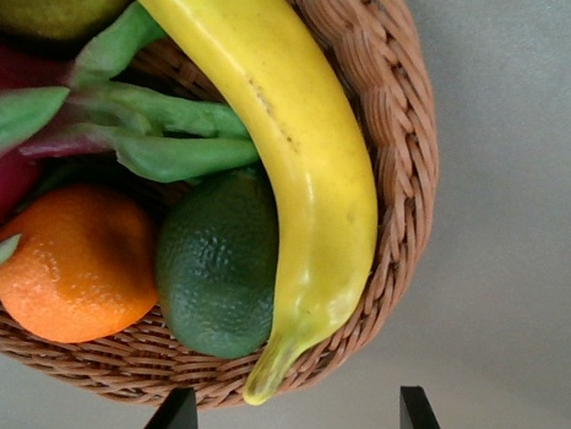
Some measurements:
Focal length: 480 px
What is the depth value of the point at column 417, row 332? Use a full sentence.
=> In this image, the depth of the point at column 417, row 332 is roughly 27.2cm.
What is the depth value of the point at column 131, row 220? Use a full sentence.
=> In this image, the depth of the point at column 131, row 220 is roughly 22.1cm.
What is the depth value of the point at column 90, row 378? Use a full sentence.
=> In this image, the depth of the point at column 90, row 378 is roughly 24.1cm.
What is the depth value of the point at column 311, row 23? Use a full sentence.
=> In this image, the depth of the point at column 311, row 23 is roughly 18.0cm.
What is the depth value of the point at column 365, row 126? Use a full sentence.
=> In this image, the depth of the point at column 365, row 126 is roughly 18.9cm.
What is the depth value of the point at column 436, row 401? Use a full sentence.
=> In this image, the depth of the point at column 436, row 401 is roughly 29.0cm.
